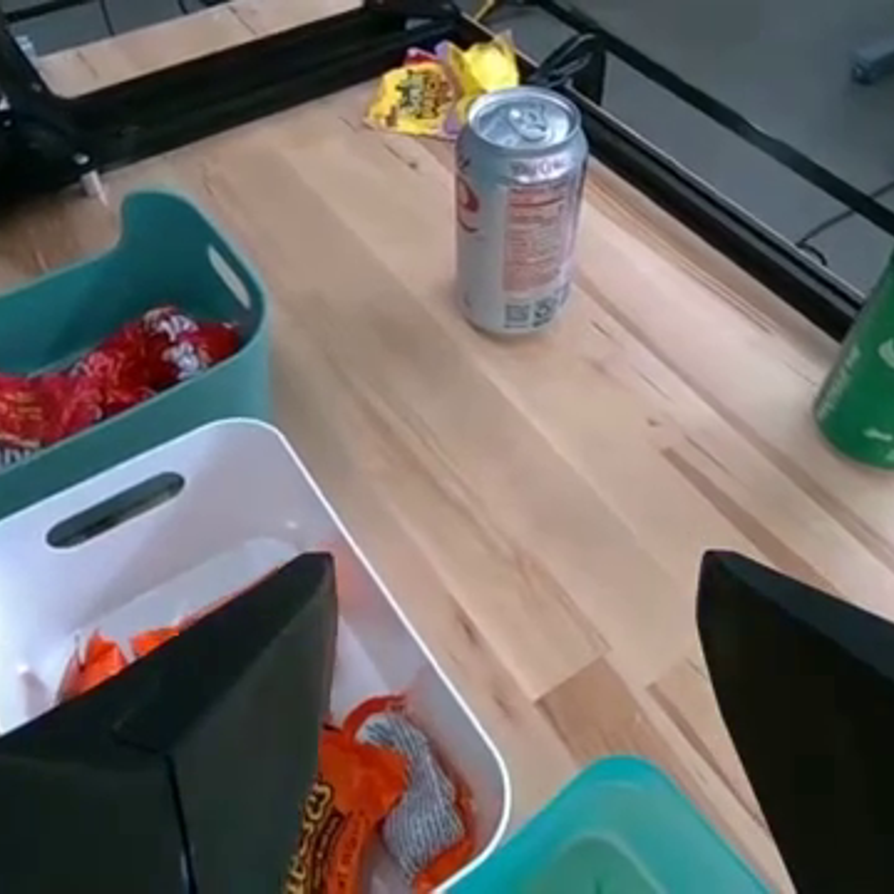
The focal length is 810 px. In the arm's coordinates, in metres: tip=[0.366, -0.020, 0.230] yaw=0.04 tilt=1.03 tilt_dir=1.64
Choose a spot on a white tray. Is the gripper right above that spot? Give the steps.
White tray: pixel (26, 594)
Where the gripper would land: below the image
Error right in the image ≈ -0.189 m
Error up in the image ≈ 0.099 m
Image right, in the arm's axes = (cos(yaw), sin(yaw)) = (cos(0.04), sin(0.04)) = (0.999, 0.040)
Image up, in the arm's axes = (-sin(yaw), cos(yaw)) = (-0.040, 0.999)
Move = error right * image right + error up * image up = -0.189 * (0.999, 0.040) + 0.099 * (-0.040, 0.999) = (-0.193, 0.091) m
Target = tip + move = (0.366, -0.020) + (-0.193, 0.091) = (0.173, 0.071) m
Distance to move = sqrt((-0.193)^2 + 0.091^2) = 0.213 m
Lined up (within 0.02 m)? 0.213 >= 0.02, so no
